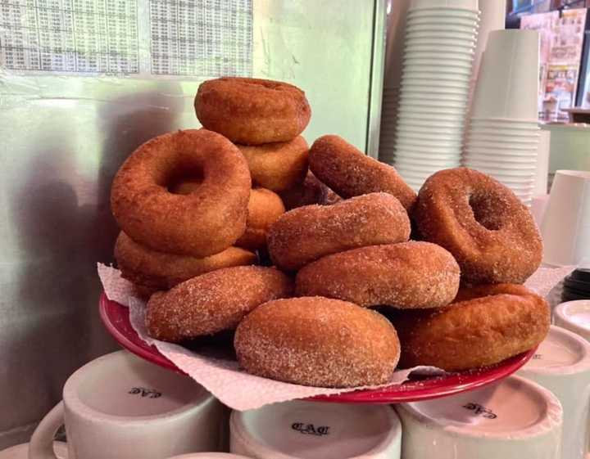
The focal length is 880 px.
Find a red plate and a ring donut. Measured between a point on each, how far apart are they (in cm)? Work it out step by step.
Red plate: at (381, 394), depth ≈ 42.3 cm
Ring donut: at (384, 276), depth ≈ 44.9 cm
Gap in the image plane ≈ 5.6 cm
Depth gap = 44.9 − 42.3 = 2.6 cm
Total distance = √(gap in the image plane² + depth gap²) = √(5.6² + 2.6²) = 6.2 cm
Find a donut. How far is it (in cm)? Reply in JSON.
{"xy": [317, 343], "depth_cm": 42.9}
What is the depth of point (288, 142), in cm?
58.1
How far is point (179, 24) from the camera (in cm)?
62.5
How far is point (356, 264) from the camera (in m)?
0.455
